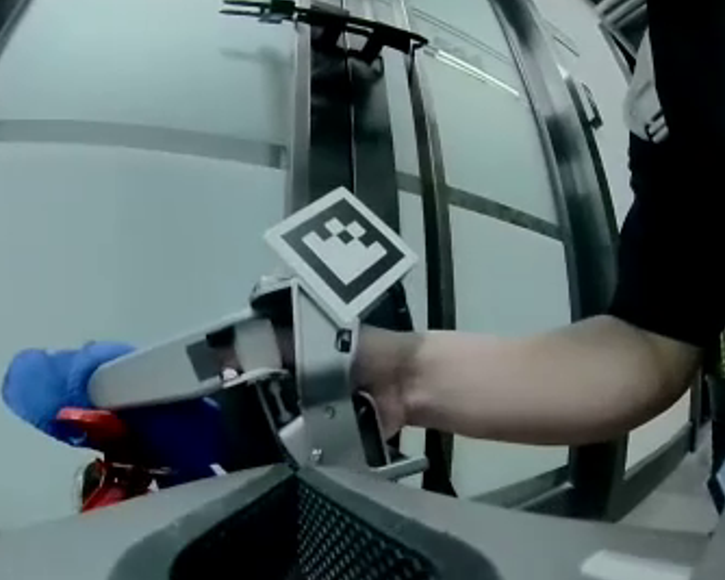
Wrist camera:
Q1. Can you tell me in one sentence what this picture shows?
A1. A person's bare forearm reaches in from the right behind a grey mechanical device with a black-and-white square marker, with blue and red items at the left and frosted panels in dark frames behind.

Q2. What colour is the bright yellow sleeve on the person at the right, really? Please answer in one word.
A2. Black

Q3. The point at [124, 29] is it farther from camera than the spot at [53, 389]? Return a boolean.
A3. True

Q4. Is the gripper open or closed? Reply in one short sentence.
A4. I can't tell from this view whether it is open or closed.

